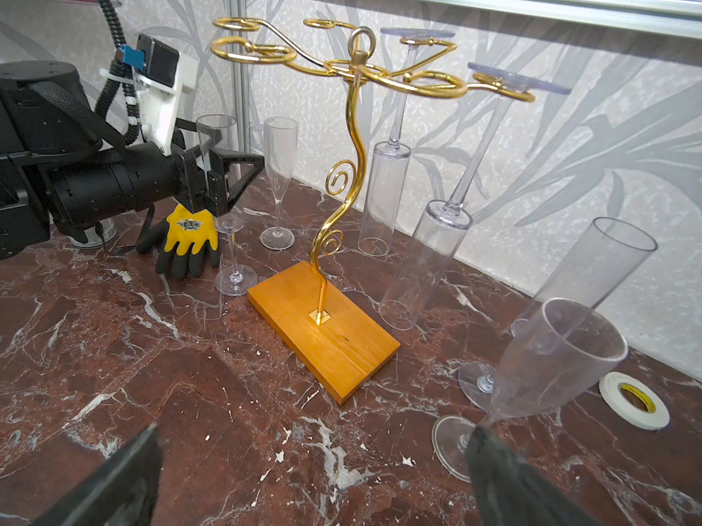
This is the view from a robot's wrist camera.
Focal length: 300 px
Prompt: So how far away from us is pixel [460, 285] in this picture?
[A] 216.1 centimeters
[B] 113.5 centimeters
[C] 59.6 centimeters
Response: [C] 59.6 centimeters

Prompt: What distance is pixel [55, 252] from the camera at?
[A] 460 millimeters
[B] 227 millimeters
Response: [A] 460 millimeters

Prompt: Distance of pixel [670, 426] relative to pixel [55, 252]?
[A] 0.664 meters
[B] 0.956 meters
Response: [B] 0.956 meters

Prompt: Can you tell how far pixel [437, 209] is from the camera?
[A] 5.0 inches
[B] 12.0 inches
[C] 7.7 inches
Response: [B] 12.0 inches

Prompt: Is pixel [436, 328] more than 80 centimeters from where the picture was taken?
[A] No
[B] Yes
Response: [A] No

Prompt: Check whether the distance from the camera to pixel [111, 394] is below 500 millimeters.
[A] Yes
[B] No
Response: [A] Yes

